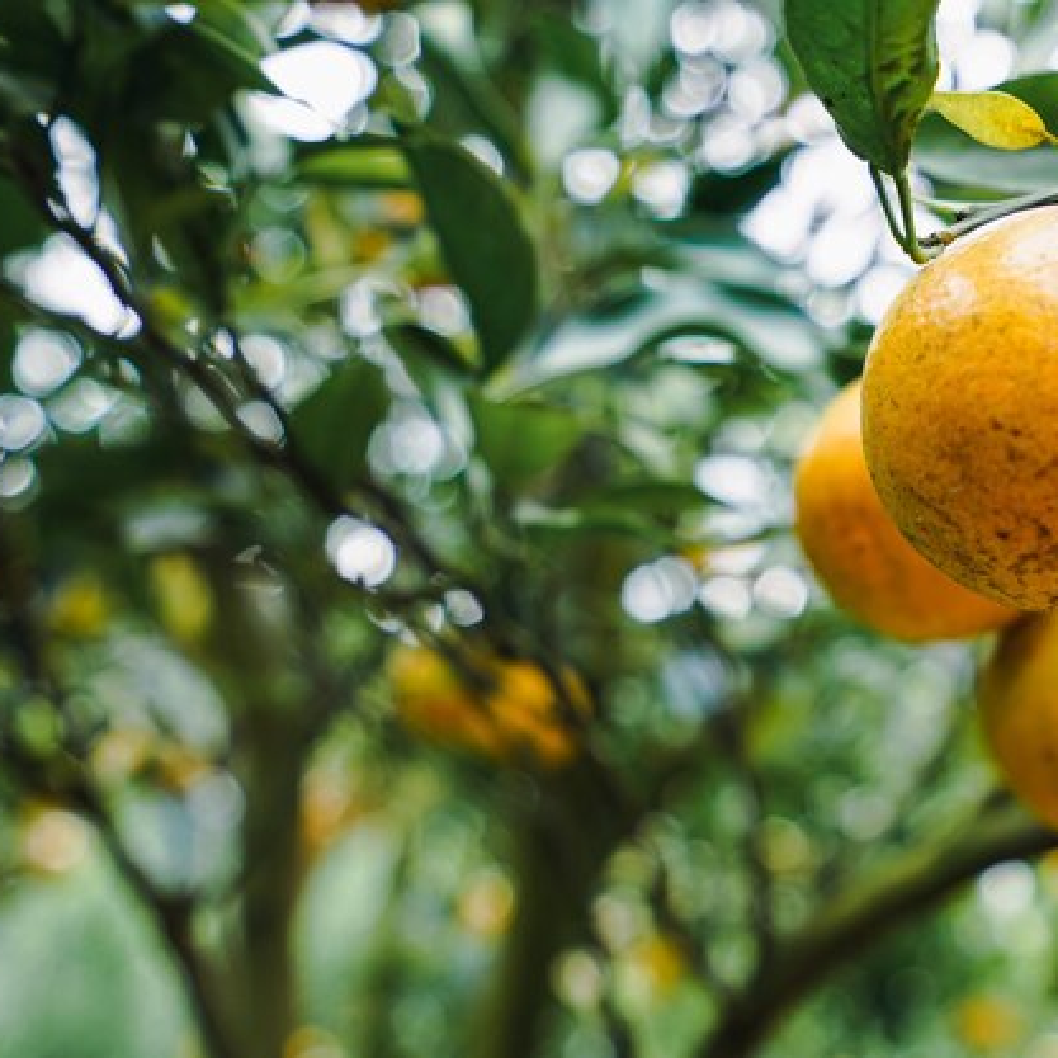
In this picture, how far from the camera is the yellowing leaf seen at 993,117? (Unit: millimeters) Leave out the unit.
346
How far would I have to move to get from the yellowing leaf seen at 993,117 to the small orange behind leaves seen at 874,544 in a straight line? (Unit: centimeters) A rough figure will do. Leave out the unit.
12
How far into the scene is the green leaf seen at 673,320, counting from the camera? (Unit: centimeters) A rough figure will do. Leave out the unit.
49
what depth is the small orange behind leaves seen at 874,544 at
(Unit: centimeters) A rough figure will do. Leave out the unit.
44
